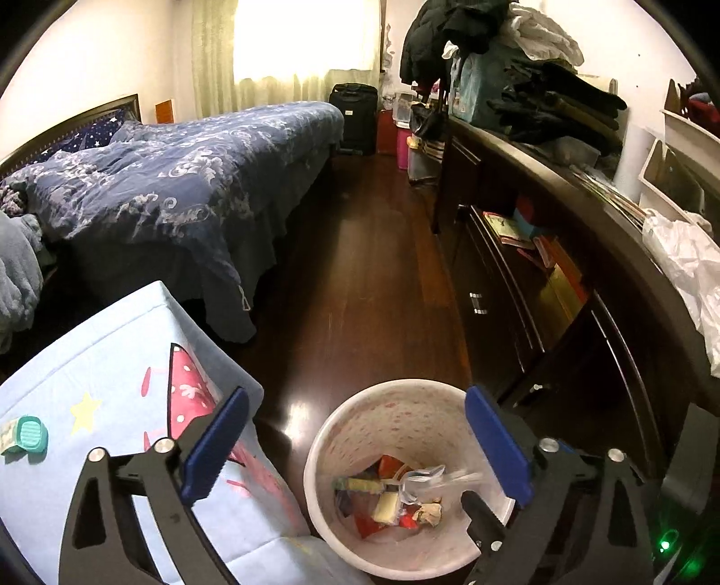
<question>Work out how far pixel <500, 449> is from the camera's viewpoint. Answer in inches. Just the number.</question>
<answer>3</answer>
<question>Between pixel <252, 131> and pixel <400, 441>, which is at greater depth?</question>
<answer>pixel <252, 131></answer>
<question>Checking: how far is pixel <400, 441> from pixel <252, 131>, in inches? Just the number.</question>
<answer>32</answer>
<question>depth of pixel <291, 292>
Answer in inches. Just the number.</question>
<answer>40</answer>
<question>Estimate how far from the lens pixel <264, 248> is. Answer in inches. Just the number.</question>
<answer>31</answer>
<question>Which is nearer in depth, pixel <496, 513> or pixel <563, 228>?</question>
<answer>pixel <496, 513></answer>
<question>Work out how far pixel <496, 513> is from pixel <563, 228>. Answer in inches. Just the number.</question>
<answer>17</answer>
